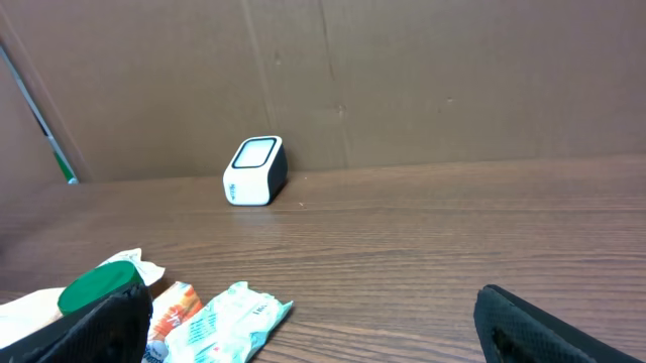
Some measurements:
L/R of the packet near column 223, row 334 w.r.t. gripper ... Left
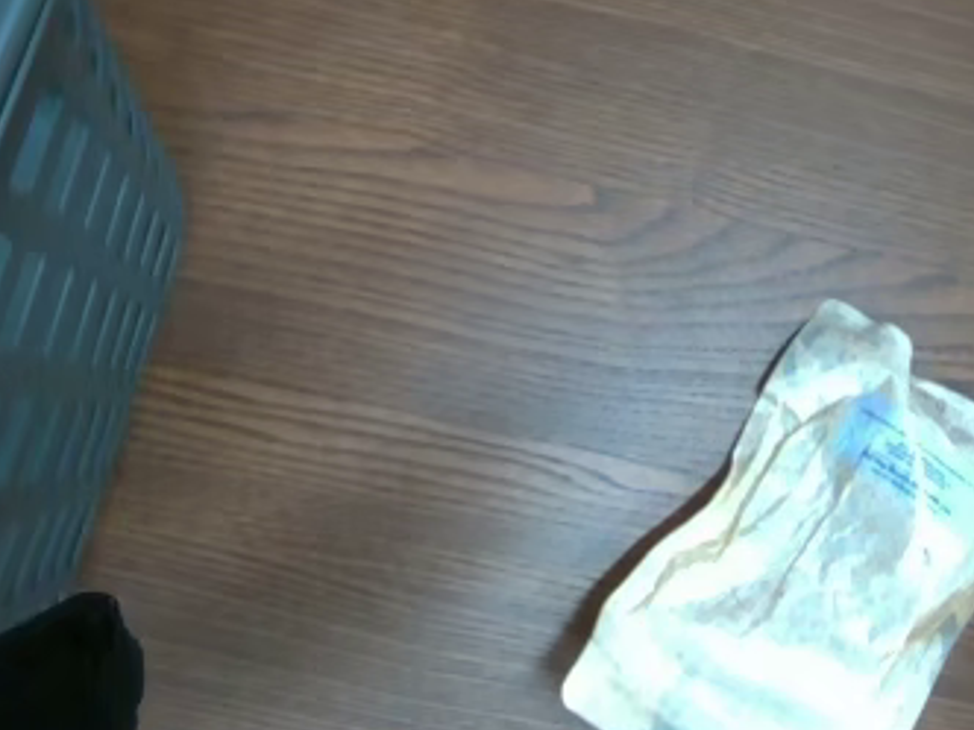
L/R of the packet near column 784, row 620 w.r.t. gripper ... Right
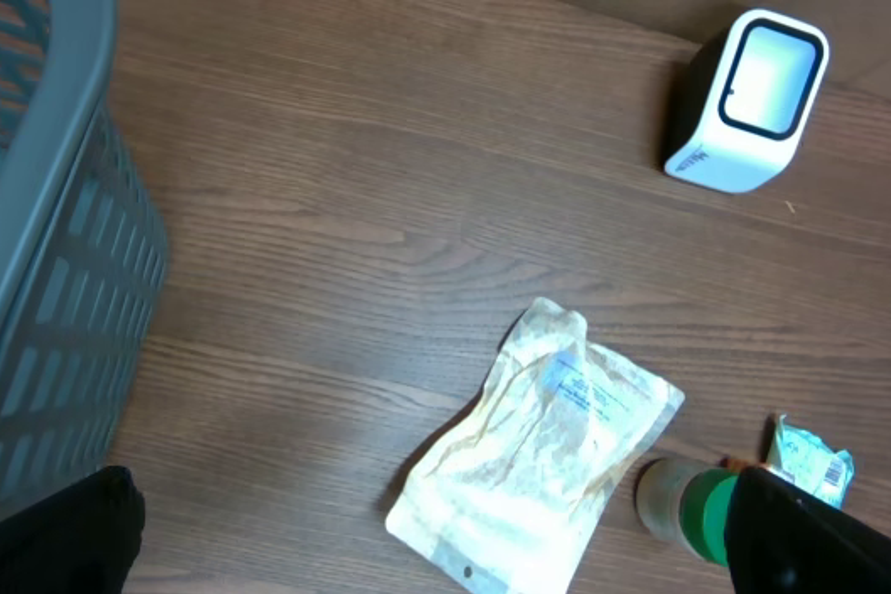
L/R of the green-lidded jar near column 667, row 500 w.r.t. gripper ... Right
